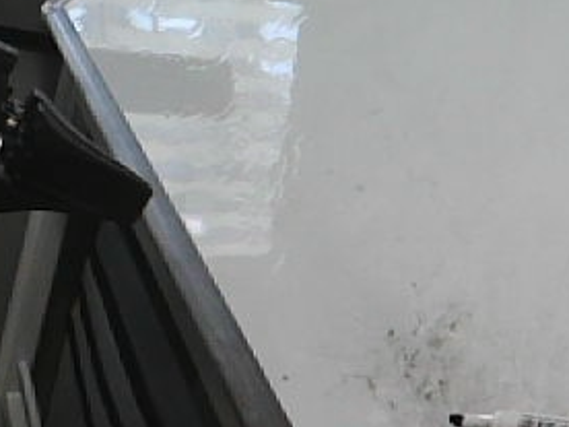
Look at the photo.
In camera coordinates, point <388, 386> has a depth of 429 mm.
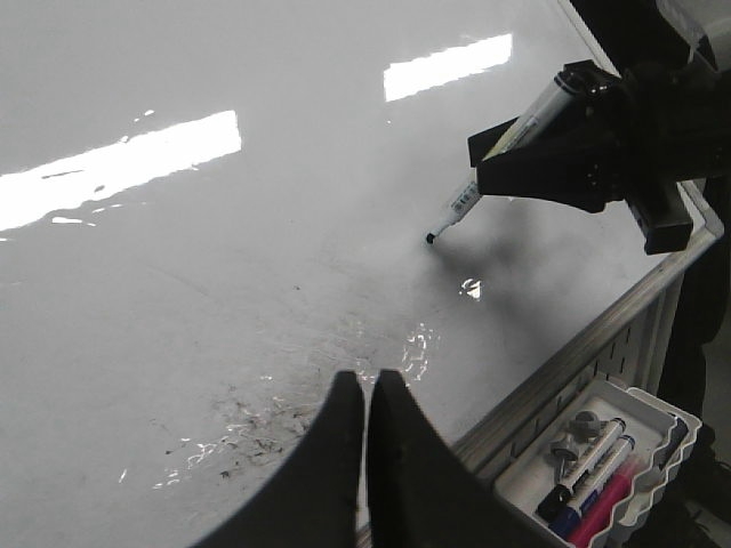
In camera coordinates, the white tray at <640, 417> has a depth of 570 mm.
